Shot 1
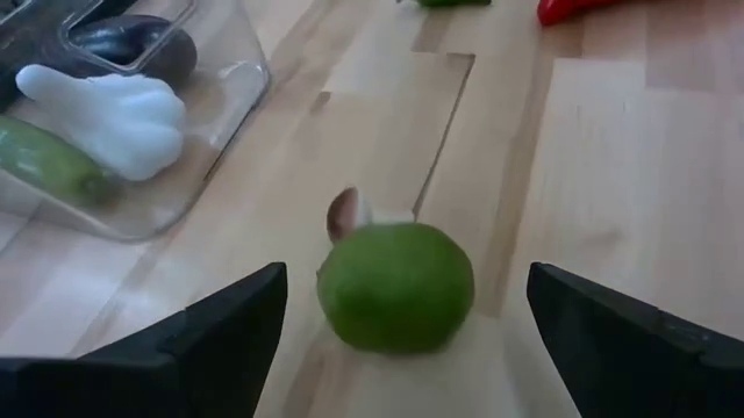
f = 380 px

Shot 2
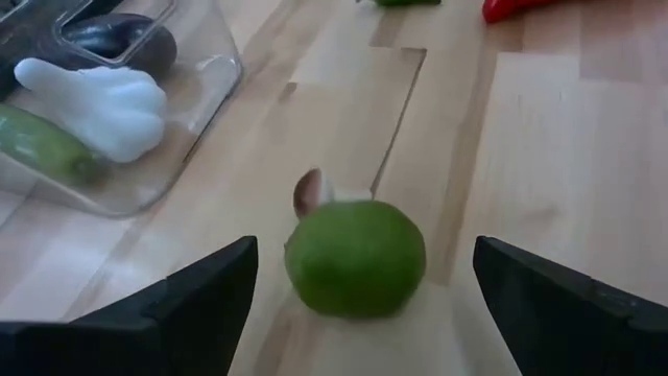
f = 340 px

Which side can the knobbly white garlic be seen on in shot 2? left
